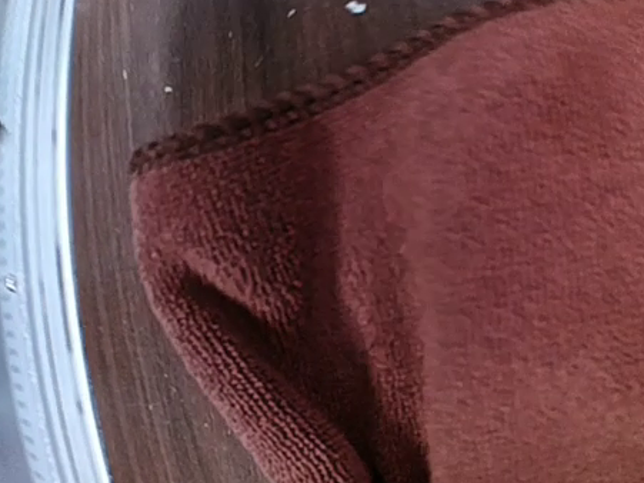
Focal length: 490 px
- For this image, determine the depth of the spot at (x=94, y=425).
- Around 18.4 centimeters.
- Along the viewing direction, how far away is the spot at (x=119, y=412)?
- Around 16.8 centimeters.
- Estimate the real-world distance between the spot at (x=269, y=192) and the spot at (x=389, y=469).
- Around 5.6 centimeters.
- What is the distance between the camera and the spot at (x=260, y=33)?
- Around 11.8 centimeters.
